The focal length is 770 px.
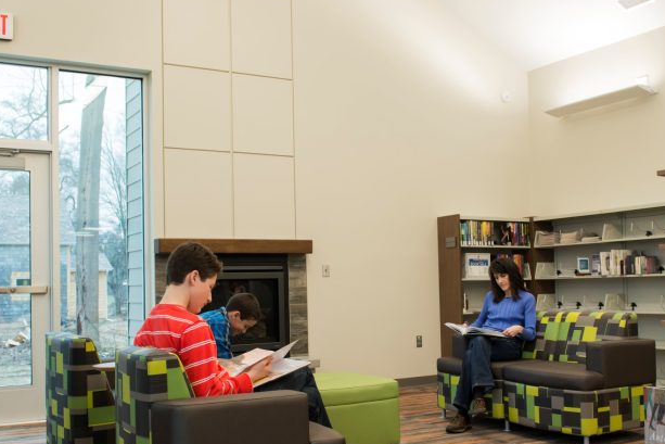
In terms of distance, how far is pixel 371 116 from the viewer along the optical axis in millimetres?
7778

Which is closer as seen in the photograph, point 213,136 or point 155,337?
point 155,337

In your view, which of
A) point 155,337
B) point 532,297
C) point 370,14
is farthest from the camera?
point 370,14

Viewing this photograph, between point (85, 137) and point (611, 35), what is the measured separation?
5.07 metres

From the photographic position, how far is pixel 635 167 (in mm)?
7415

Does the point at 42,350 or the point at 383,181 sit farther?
the point at 383,181

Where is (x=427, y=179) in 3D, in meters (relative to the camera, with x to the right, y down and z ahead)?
(1.00, -0.44, 8.02)

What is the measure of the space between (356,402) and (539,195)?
4.83 metres

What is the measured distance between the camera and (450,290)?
776 centimetres

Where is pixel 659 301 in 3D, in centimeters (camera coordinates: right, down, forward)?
(312, 76, 716)

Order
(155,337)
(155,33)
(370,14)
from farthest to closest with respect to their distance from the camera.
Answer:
(370,14) > (155,33) > (155,337)

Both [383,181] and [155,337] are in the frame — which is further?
[383,181]

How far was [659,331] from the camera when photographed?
23.0 feet

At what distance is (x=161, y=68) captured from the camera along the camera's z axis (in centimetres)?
669

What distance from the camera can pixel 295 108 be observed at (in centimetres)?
733

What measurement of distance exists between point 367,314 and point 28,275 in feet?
10.1

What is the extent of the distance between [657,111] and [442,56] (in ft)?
7.54

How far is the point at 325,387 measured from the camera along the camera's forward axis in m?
4.49

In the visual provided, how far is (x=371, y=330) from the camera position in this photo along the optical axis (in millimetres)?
7517

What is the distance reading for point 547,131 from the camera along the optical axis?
334 inches

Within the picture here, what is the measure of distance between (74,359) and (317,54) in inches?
175

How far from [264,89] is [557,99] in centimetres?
329

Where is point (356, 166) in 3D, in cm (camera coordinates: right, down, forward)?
(24, -54, 762)
